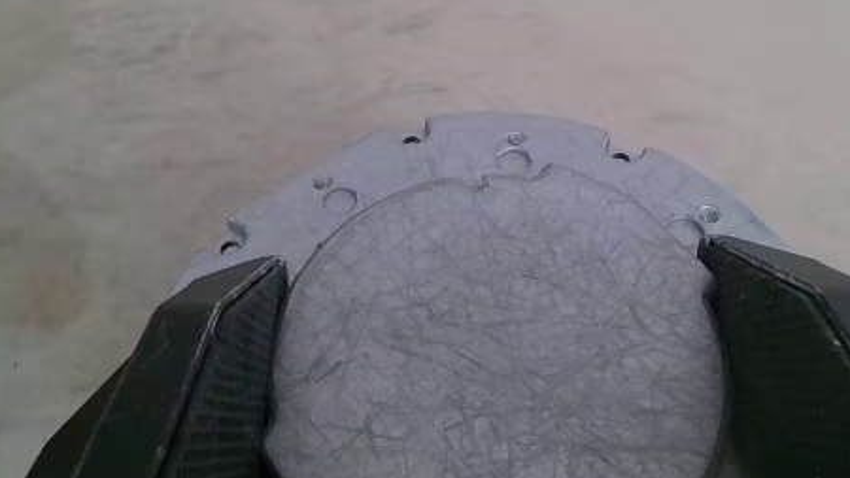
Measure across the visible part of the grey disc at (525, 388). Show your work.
Physical size ≈ 5.3 cm
Opposite edges: (276, 418), (720, 365)
Size in the image = sqrt((720 - 276)^2 + (418 - 365)^2) = 447 px
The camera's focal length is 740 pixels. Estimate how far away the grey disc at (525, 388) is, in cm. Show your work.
Depth = focal length * physical size / size in the image = 740 * 5.3 / 447 = 8.8 cm
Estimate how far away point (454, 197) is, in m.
0.105
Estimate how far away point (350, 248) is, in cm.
10.0
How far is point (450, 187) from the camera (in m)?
0.106
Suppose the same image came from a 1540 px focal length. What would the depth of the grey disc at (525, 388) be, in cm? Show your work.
Depth = focal length * physical size / size in the image = 1540 * 5.3 / 447 = 18.3 cm
